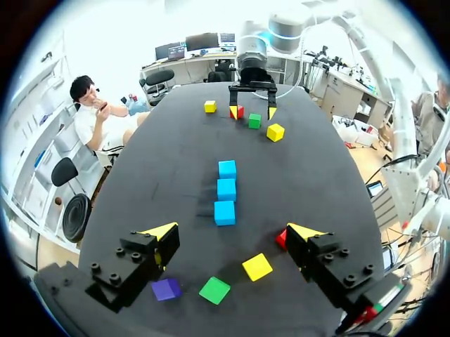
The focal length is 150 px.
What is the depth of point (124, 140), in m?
0.77
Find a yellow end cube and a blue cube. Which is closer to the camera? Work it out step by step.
Yellow end cube: pixel (256, 267), depth ~ 16.4 cm
Blue cube: pixel (223, 208), depth ~ 21.9 cm
Depths: 16.4 < 21.9
Closer to the camera: yellow end cube
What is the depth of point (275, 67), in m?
2.18
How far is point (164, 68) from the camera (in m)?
2.28
